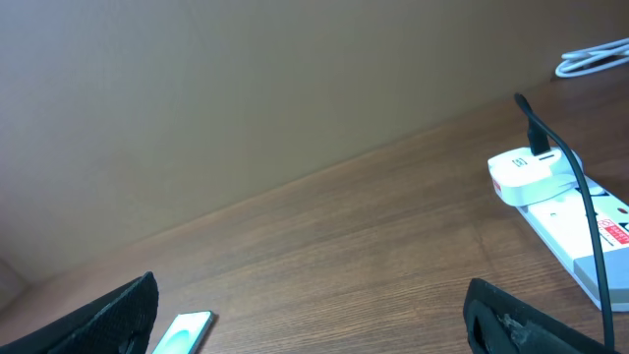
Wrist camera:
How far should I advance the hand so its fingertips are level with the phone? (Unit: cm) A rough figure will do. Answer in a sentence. The approach-axis offset between the TCP and the phone is 19 cm.
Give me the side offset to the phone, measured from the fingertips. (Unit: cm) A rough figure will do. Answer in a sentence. The arm's lateral step to align the jaws with the phone is 16 cm left.
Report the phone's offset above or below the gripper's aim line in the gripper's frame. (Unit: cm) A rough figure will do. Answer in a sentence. From the hand camera's perspective, the phone is offset from the gripper centerline by 27 cm down.
